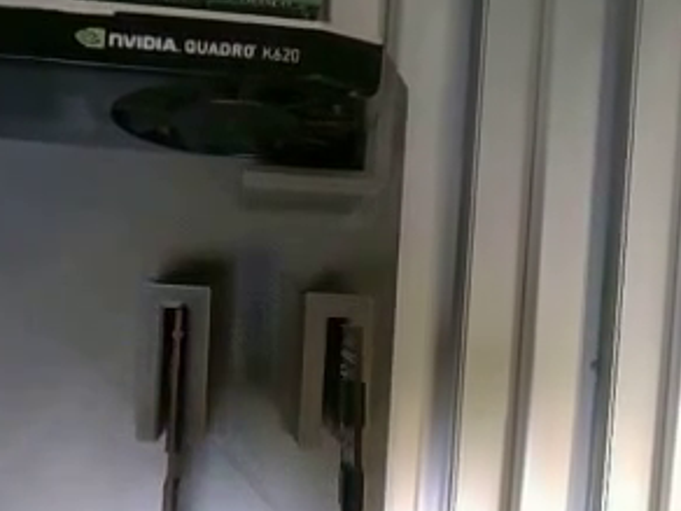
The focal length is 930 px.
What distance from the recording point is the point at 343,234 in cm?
22.7

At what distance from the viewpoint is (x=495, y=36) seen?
240mm

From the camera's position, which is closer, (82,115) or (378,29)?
(82,115)

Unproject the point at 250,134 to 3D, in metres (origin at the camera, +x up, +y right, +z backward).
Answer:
(0.025, -0.019, -0.193)

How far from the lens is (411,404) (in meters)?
0.23

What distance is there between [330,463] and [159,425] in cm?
4.3

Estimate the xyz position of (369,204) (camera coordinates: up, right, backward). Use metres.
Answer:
(0.012, 0.007, -0.229)

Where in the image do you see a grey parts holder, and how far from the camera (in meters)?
(8,460), 0.214 meters

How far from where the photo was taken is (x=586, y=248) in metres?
0.24

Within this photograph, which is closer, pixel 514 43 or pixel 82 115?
pixel 82 115

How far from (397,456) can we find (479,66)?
100 millimetres

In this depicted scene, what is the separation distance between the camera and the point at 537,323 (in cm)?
23.8

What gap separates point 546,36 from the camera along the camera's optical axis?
24.2 centimetres

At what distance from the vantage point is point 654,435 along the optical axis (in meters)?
0.24

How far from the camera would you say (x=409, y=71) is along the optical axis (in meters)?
0.24

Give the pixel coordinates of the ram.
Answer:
[346, 460]

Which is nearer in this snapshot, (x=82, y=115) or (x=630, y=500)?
(x=82, y=115)

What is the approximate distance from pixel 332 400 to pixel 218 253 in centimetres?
4.5

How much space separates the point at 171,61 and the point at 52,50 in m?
0.02
